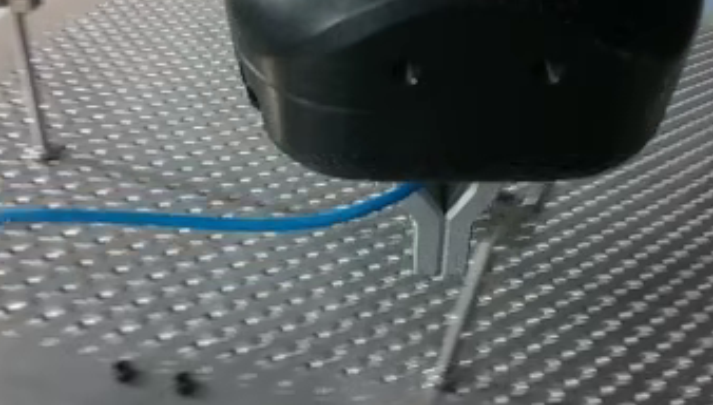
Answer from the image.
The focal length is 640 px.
[request] Measure the point at [165, 230] to the point at [701, 155], straight line.
A: 18 in
B: 9 in
[reply] A
[request] What is the Euclidean distance between the point at [444, 349] and the point at [207, 123]?
A: 4 in
B: 7 in
C: 11 in
[reply] C
[request] quick q: the point at [85, 152] farther from cam than the point at [444, 349]?
A: Yes
B: No
[reply] A
[request] The point at [68, 184] vs the point at [701, 155], which is nearer the lens?
A: the point at [68, 184]
B: the point at [701, 155]
[reply] A
